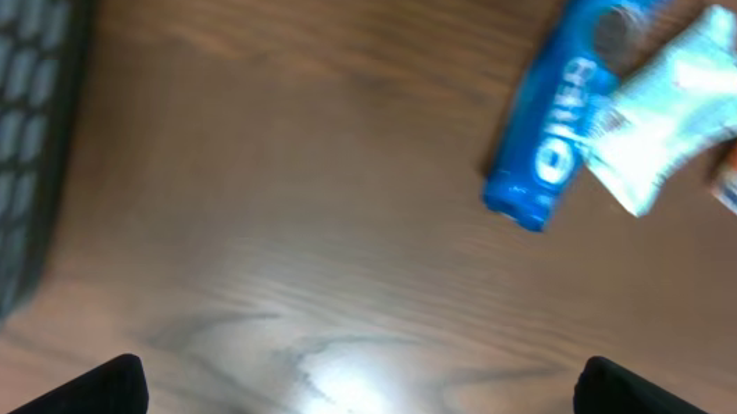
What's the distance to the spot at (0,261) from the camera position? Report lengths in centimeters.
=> 27.3
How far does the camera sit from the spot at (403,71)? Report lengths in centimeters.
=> 33.4
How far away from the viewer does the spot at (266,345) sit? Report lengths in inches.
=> 13.5
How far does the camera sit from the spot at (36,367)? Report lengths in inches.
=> 13.4
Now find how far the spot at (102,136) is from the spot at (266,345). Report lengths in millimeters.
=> 200
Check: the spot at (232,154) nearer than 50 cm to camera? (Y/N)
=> Y
